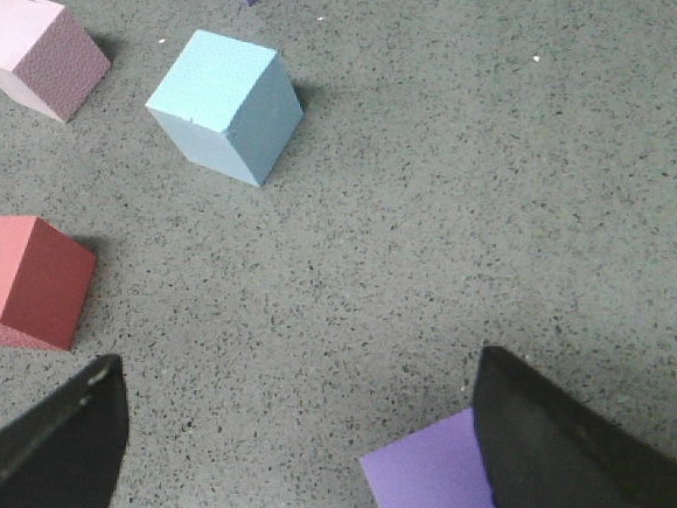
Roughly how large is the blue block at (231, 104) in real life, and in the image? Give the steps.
Physical size ≈ 8.2 cm
Opposite edges: (170, 69), (288, 138)
Apparent size = √((288 − 170)² + (138 − 69)²) = 137 px
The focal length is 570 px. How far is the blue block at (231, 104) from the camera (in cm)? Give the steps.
Distance from the camera = focal length × physical size ÷ apparent size = 570 × 8.2 ÷ 137 = 34.1 cm
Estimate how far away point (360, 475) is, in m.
0.279
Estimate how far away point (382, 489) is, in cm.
21.8
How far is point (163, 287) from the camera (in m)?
0.351
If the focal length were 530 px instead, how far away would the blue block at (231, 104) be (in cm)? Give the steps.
Distance from the camera = focal length × physical size ÷ apparent size = 530 × 8.2 ÷ 137 = 31.7 cm
